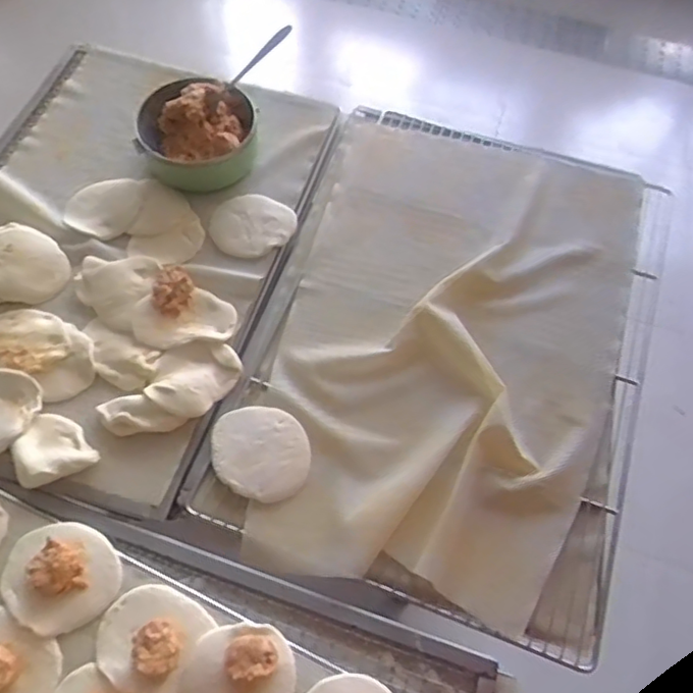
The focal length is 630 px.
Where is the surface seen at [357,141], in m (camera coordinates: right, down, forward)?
(0.015, -0.279, 0.850)

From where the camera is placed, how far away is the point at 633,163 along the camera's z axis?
1.952 metres

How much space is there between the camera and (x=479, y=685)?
537mm

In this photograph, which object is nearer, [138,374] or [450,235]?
[138,374]

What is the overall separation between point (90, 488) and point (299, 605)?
232mm

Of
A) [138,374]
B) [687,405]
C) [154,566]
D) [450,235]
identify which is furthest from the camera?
[687,405]

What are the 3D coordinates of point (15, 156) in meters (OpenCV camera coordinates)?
(-0.424, -0.244, 0.804)

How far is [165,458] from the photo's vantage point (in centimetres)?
62.7

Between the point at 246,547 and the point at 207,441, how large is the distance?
0.112 metres

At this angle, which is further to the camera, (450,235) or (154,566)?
(450,235)

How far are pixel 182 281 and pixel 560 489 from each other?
0.455m

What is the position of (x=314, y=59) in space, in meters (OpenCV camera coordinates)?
(-0.139, -1.239, 2.707)

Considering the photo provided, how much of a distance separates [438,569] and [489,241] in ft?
1.287

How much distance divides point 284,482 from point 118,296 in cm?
28.1

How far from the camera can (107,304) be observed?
2.270ft

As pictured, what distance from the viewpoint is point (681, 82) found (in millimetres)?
1783

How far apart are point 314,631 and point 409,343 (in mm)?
295

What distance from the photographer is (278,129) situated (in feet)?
2.842

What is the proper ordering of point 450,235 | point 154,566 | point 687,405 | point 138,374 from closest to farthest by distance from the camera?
point 154,566 → point 138,374 → point 450,235 → point 687,405

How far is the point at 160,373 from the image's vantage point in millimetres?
661

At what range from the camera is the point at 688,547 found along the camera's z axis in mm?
1459

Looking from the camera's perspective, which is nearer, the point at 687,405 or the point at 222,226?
the point at 222,226

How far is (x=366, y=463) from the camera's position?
0.625m
